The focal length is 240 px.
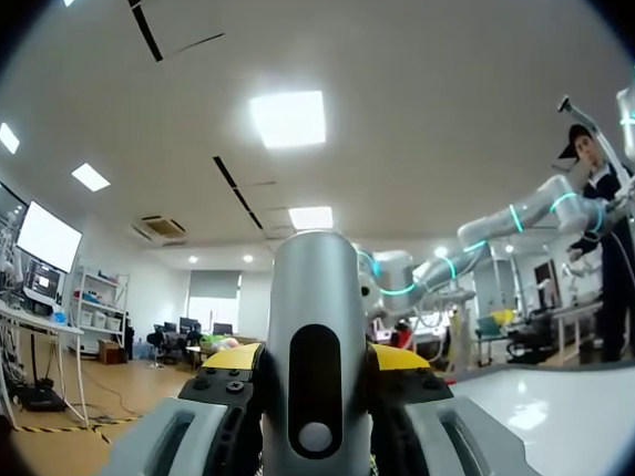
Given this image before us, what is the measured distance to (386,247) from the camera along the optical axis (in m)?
4.393

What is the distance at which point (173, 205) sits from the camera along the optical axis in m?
2.990

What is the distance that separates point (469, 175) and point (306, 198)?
218.9 cm

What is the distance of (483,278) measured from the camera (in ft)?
14.386

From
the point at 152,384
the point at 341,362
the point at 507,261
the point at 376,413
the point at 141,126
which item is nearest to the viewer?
the point at 376,413

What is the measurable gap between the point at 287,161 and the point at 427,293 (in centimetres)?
214.5

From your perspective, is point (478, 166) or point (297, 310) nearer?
point (297, 310)

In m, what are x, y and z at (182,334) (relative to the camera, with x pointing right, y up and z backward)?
(-2.927, -2.061, -4.137)

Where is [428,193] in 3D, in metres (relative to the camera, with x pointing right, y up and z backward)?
(1.502, 0.621, -2.902)

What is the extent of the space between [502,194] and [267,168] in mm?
3382

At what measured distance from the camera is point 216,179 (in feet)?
8.521

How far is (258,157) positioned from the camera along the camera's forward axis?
91.88 inches

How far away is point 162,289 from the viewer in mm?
4447

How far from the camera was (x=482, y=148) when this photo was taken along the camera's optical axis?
203.9cm

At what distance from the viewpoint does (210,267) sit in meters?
5.116

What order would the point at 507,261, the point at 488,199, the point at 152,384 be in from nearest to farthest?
the point at 152,384
the point at 488,199
the point at 507,261

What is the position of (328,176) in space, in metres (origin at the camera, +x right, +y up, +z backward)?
(0.128, 0.716, -2.665)

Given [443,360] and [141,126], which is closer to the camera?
[141,126]

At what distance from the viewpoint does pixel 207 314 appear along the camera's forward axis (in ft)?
15.633

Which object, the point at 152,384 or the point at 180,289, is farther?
the point at 180,289

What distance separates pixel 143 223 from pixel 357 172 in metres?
3.670

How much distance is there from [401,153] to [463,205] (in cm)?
161.8

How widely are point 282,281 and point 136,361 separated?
5.118 metres
